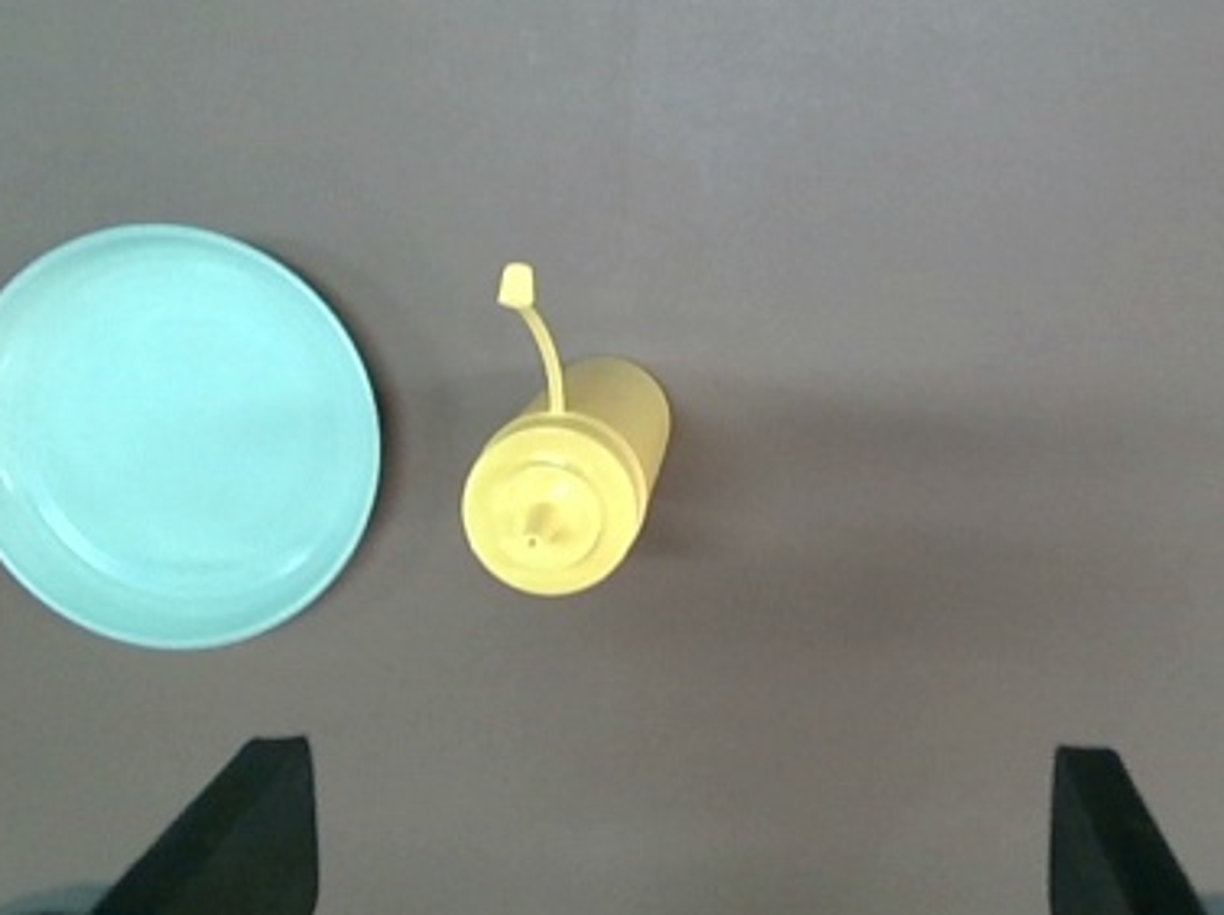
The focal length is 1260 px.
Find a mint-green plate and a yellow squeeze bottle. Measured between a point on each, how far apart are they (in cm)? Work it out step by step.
Mint-green plate: at (167, 420), depth ~ 59.2 cm
Yellow squeeze bottle: at (563, 485), depth ~ 43.2 cm
Difference in the image plane ~ 21.6 cm
Depth difference = 59.2 - 43.2 = 16.0 cm
Straight-line distance = sqrt(difference in the image plane**2 + depth difference**2) = sqrt(21.6**2 + 16.0**2) = 26.9 cm
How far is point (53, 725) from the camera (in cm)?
61.8
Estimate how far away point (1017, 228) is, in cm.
58.9
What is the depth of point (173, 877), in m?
0.118
